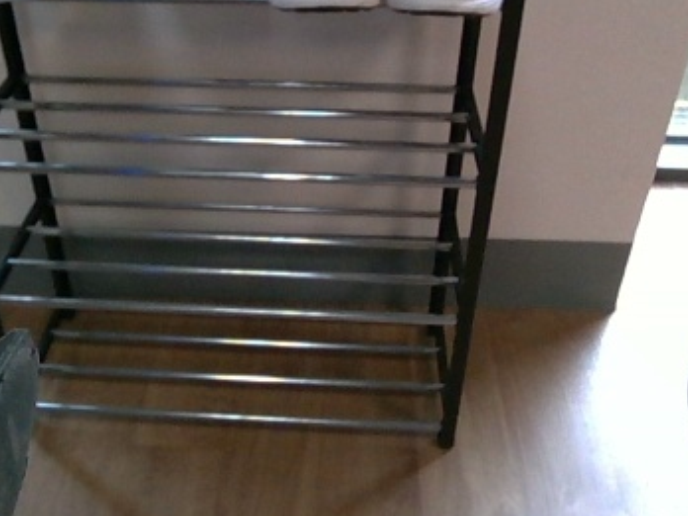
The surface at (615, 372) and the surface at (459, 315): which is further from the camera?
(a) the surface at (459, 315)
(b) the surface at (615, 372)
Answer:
b
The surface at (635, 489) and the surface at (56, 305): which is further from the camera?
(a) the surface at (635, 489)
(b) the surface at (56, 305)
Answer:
b
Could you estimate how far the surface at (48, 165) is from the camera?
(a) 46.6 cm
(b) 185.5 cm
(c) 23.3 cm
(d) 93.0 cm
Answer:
d
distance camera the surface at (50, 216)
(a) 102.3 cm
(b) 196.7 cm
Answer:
a
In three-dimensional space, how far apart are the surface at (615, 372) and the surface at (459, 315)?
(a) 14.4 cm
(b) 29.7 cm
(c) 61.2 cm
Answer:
b
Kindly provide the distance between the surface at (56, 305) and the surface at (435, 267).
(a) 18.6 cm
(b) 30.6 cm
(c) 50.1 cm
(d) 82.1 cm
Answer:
c
